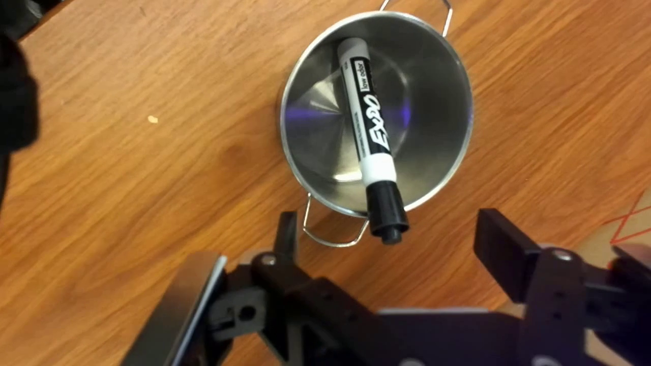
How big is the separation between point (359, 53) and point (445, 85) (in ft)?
0.160

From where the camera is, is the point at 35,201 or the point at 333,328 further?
the point at 35,201

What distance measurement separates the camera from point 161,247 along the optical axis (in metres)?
0.232

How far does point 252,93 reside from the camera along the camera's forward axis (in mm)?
222

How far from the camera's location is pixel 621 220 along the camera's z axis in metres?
0.278

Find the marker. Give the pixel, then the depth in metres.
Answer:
(367, 109), 0.188 metres

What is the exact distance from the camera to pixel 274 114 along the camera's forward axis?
227 millimetres

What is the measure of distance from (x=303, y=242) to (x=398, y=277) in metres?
0.073

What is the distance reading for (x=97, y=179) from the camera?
217 mm

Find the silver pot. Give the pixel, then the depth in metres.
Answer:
(437, 102), 0.201 metres

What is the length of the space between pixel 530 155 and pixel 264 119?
0.185m

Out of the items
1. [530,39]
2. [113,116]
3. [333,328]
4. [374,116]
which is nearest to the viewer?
[333,328]

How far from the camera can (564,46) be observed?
0.816ft

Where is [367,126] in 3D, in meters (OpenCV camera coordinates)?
(0.021, -0.029, 0.185)

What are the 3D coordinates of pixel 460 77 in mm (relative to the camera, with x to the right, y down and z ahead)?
(62, -49, 173)

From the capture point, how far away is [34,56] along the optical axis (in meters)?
0.199

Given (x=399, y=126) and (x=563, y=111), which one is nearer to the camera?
(x=399, y=126)

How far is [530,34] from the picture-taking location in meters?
0.243

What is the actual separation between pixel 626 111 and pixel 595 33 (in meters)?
0.061
